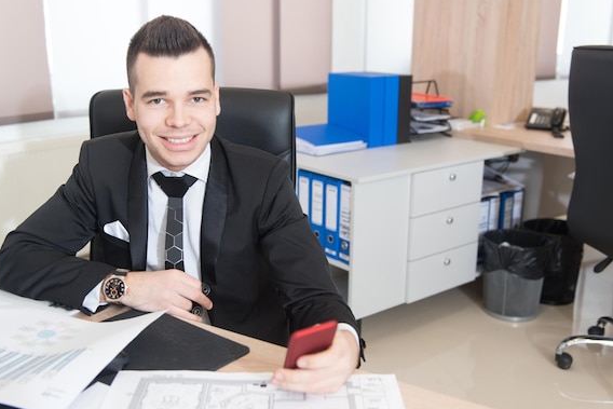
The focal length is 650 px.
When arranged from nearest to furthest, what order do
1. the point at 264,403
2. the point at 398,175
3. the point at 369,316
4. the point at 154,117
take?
1. the point at 264,403
2. the point at 154,117
3. the point at 398,175
4. the point at 369,316

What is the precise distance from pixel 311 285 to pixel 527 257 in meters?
1.74

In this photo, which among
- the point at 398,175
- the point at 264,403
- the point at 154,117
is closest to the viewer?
the point at 264,403

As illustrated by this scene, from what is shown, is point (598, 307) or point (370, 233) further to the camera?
point (598, 307)

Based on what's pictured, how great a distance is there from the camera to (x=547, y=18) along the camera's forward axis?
4553 millimetres

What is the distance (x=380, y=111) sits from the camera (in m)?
2.76

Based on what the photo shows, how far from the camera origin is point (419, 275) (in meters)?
2.65

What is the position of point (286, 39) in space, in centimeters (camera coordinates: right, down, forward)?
(-10, -84, 329)

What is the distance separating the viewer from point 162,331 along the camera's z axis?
107 centimetres

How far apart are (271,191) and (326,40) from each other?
2.31m

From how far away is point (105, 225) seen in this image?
143 cm

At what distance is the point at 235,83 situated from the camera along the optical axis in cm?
313

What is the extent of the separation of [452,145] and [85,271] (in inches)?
79.6

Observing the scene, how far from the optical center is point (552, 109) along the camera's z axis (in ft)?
10.2

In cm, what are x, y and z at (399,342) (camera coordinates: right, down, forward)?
(38, 57, 267)

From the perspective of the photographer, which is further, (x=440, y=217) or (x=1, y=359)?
(x=440, y=217)

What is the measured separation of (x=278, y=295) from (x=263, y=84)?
6.68ft

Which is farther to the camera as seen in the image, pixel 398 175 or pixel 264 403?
pixel 398 175

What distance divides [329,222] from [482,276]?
3.11 ft

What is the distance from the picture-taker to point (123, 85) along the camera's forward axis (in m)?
2.73

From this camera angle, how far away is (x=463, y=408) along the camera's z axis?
88 centimetres

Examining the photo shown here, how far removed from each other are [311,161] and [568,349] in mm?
1269

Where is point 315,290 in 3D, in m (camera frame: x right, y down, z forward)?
(0.02, 0.16, 1.22)
